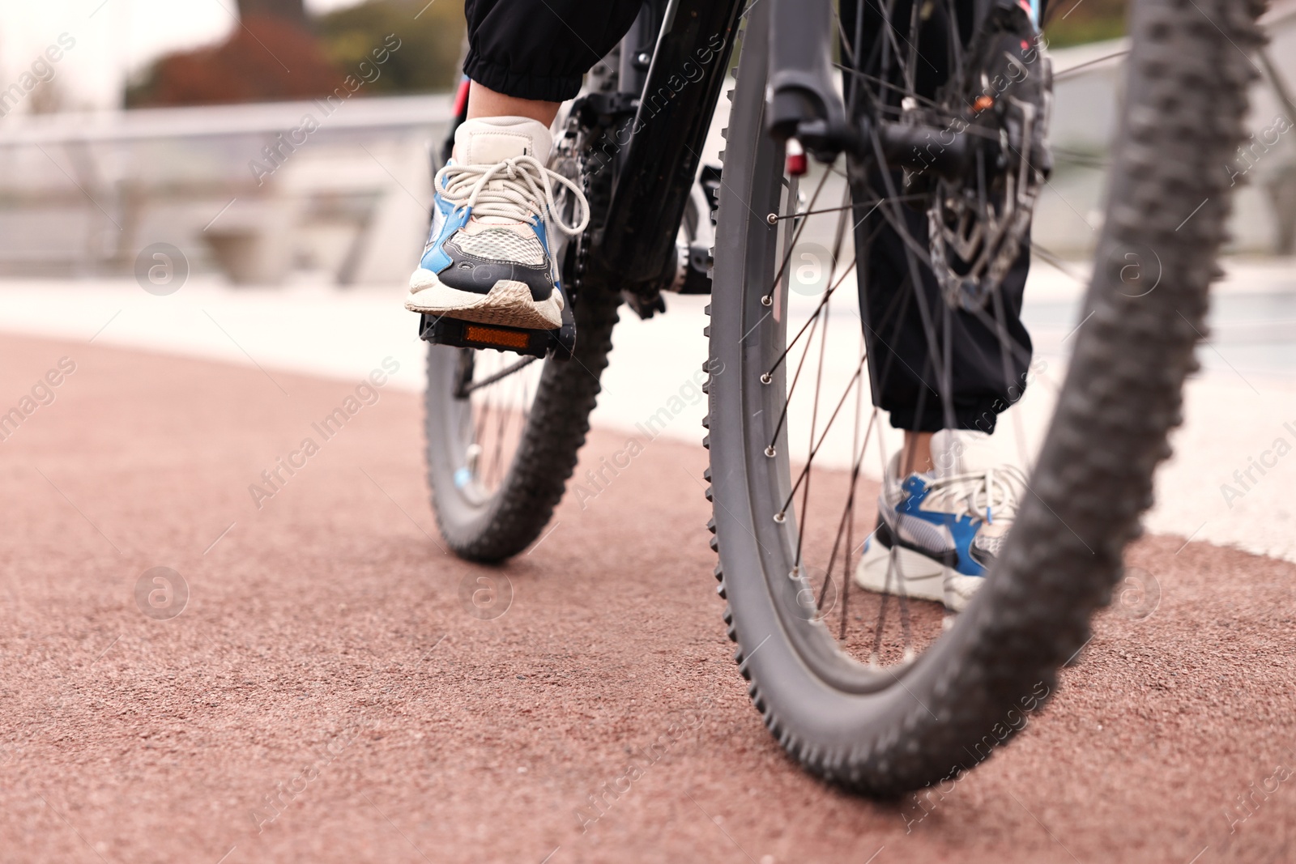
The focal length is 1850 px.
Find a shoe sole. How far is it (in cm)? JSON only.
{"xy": [485, 304], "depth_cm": 120.8}
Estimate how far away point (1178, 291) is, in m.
0.862
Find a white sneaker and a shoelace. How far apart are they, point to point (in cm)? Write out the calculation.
White sneaker: at (496, 228), depth ≈ 123.5 cm
Shoelace: at (511, 190), depth ≈ 124.9 cm
Offset in the image plane ≈ 2.8 cm
Depth offset = 124.9 − 123.5 = 1.4 cm
Straight-line distance = √(offset in the image plane² + depth offset²) = √(2.8² + 1.4²) = 3.1 cm
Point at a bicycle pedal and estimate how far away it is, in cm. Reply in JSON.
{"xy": [500, 336], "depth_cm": 124.3}
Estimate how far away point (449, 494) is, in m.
1.716
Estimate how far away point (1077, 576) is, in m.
0.881
